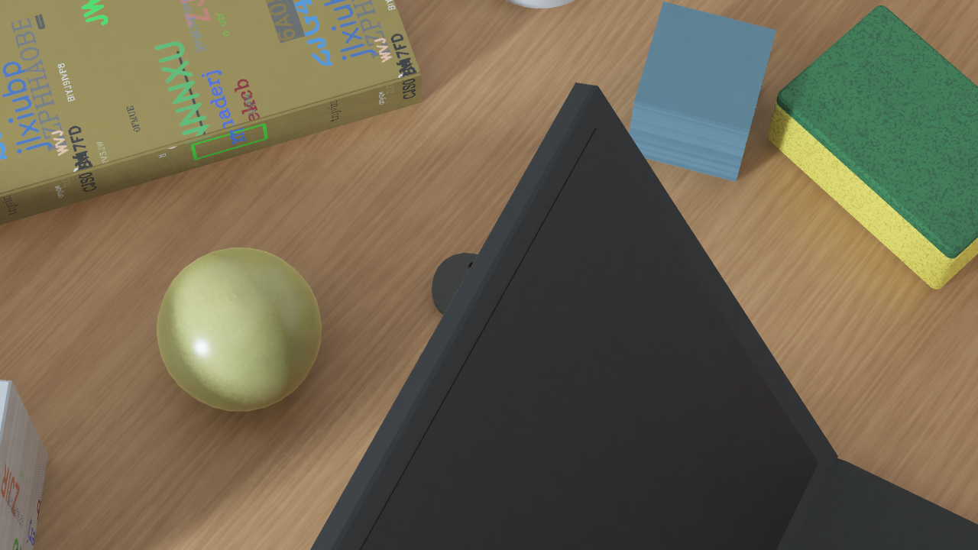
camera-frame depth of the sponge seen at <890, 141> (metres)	0.823
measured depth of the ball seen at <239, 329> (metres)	0.769
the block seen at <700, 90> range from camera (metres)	0.821
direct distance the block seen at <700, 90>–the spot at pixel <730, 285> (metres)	0.072
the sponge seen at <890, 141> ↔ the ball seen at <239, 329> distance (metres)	0.242
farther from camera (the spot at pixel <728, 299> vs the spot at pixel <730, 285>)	spot at pixel <730, 285>
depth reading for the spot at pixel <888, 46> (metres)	0.838
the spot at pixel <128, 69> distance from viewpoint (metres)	0.843
